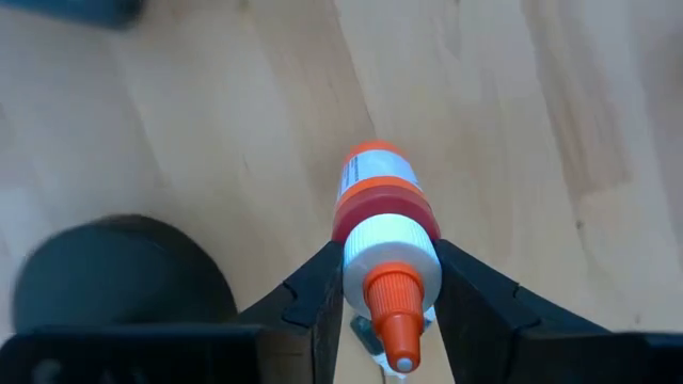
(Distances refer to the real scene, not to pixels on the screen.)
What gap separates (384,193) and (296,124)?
0.124 metres

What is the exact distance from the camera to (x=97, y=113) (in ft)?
0.746

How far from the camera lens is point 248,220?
22.6 cm

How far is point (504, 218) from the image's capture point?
207 mm

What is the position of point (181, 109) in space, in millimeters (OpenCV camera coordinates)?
(-104, -56, 220)

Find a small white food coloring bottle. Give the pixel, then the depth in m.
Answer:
[375,182], 0.111 m

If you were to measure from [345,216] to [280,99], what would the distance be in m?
0.132

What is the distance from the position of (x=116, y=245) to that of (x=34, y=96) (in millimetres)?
121

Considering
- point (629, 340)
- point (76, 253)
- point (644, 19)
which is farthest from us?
point (76, 253)

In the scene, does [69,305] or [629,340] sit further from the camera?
[69,305]

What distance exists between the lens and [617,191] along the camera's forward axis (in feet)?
0.647

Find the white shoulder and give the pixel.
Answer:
(391, 245)

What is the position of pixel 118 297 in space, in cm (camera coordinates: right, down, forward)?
(-14.2, 6.3, 21.5)

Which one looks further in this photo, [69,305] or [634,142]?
[69,305]

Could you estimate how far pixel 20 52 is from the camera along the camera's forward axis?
0.228m

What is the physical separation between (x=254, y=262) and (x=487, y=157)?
0.161 meters

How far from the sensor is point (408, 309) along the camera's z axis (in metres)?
0.081

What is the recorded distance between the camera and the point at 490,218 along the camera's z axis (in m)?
0.208

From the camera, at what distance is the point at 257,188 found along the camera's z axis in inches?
8.74
